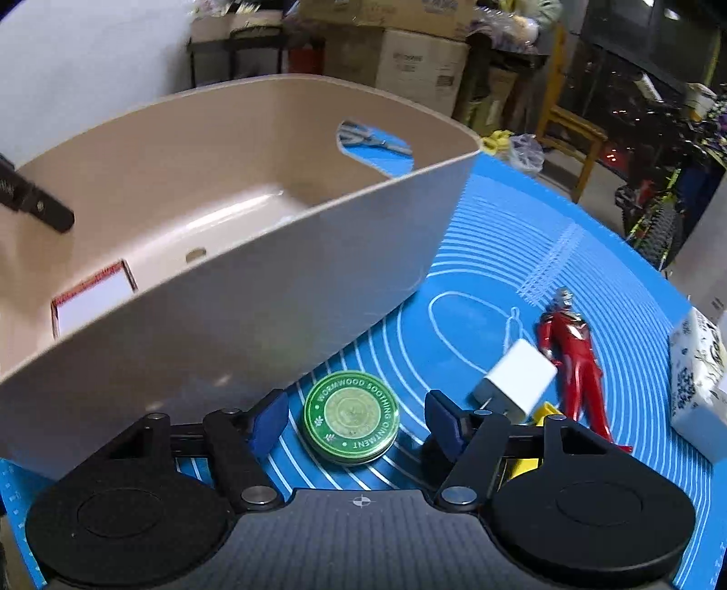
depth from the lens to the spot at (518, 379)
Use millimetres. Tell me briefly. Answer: Roughly 188 mm from the viewpoint.
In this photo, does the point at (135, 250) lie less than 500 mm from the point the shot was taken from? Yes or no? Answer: yes
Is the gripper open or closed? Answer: The gripper is open.
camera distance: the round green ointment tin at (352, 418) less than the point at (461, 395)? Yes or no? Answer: yes
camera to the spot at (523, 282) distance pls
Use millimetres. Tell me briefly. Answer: 286 mm or so.
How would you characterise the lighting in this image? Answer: The scene is well lit, and the main objects are clearly visible.
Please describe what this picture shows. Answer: A black gripper with blue fingertips is positioned over a blue patterned surface holding a round green-topped tin, a red figure, a small white block and a large beige open container, with boxes and furniture in the background.
